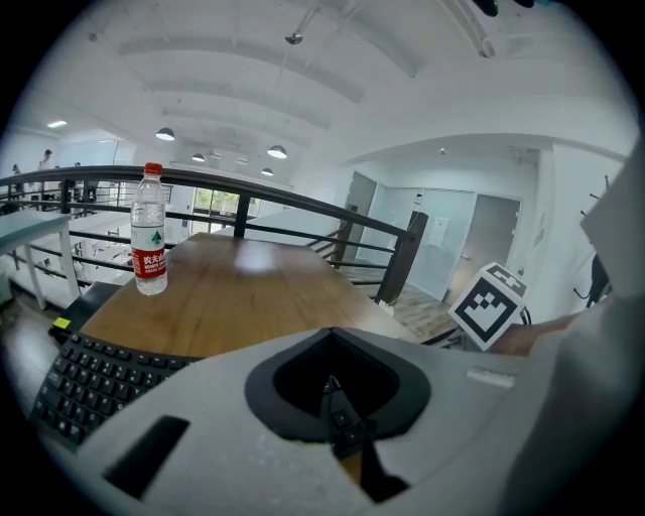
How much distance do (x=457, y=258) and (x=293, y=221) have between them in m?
3.290

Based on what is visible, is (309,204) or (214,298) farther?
(309,204)

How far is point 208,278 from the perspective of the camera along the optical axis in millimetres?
299

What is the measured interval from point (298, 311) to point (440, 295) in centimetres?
363.9

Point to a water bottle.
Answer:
(150,242)

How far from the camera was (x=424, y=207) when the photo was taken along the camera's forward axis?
327.9 centimetres

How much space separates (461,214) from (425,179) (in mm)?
1209

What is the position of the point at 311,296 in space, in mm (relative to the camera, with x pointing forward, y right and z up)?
(367, -40, -104)

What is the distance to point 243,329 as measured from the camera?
208 mm

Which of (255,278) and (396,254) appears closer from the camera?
(255,278)

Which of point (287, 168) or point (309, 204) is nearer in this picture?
point (309, 204)

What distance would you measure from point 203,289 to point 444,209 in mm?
4046

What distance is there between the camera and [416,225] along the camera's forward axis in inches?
60.48

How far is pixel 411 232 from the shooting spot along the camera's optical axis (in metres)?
1.535

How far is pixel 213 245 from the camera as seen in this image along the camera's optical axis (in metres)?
0.502

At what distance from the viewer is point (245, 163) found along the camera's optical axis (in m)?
5.046

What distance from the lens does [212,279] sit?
0.990 feet

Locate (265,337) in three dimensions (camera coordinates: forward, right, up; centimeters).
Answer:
(20.8, -9.7, -12.7)

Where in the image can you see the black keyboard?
(90, 383)
